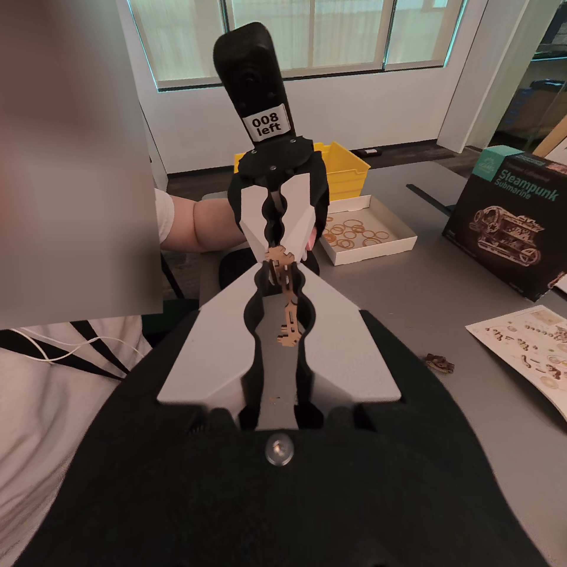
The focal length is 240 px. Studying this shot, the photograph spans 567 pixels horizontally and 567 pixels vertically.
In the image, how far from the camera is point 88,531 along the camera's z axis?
40 mm

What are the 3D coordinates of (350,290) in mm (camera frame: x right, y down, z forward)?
(116, 12, 414)

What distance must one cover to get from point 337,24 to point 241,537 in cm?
322.3

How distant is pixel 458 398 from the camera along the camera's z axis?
285 millimetres

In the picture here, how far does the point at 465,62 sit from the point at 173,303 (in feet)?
12.411

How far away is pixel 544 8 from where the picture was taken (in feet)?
6.840

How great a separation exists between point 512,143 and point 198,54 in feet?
11.583

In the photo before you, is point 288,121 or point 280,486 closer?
point 280,486

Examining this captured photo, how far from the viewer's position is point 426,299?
0.392 metres

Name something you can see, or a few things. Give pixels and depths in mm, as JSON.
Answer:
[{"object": "slim notched wooden strip", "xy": [288, 309], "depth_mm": 146}, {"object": "dark model box", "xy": [509, 227], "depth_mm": 376}]

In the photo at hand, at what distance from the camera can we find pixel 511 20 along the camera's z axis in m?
2.089

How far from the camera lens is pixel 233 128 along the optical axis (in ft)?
7.991

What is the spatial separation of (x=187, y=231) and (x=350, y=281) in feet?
1.023

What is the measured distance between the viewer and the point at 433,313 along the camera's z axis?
37.2cm

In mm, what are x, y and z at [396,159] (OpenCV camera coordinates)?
(1298, -1420, 2727)

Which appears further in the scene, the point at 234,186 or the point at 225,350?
the point at 234,186

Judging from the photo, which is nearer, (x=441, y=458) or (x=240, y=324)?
(x=441, y=458)

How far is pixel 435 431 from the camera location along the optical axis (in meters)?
0.057
